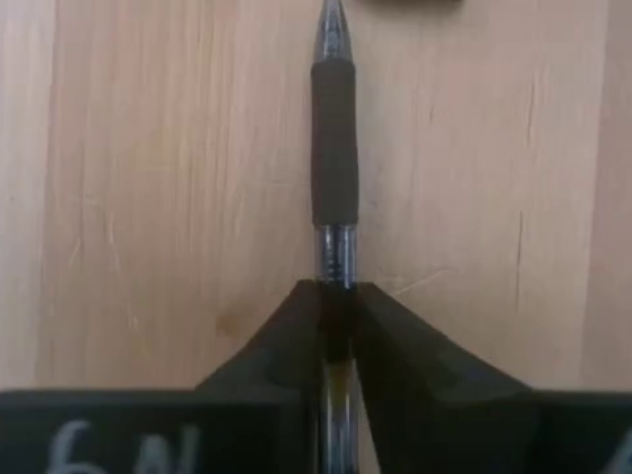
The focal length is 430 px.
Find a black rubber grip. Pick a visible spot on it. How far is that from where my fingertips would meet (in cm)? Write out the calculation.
Where the fingertips would meet: pixel (340, 307), depth ≈ 10.9 cm
Black rubber grip: pixel (333, 73), depth ≈ 8.9 cm
Ahead = object depth − fingertip depth = 8.9 − 10.9 = -2.0 cm
Right of the fingertips ≈ -0.3 cm
Down from the fingertips ≈ -5.2 cm
Total distance = √(ahead² + right² + down²) = √((-2.0)² + (-0.3)² + (-5.2)²) = 5.6 cm
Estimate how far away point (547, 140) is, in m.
0.093
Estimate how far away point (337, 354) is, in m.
0.093
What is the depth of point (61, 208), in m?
0.094
